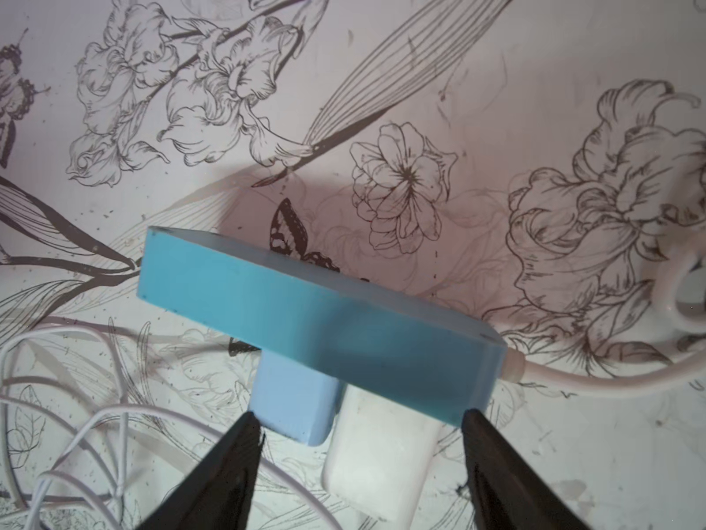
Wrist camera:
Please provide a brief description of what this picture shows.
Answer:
A long blue block rests with a smaller pale blue block and a white block on a floral-patterned surface, with pale cables nearby and dark gripper fingers at the bottom edge.
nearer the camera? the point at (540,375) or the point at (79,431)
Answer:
Going with the point at (540,375).
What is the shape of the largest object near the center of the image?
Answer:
A long rectangular box
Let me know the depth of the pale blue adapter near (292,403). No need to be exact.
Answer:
I'd estimate 6 inches.
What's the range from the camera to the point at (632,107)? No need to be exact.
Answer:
The depth is 5 inches.
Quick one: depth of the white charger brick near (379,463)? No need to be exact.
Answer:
Maybe 5 inches.
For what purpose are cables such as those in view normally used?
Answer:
Carrying electrical power or data
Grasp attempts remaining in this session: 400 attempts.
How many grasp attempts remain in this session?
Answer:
400 attempts
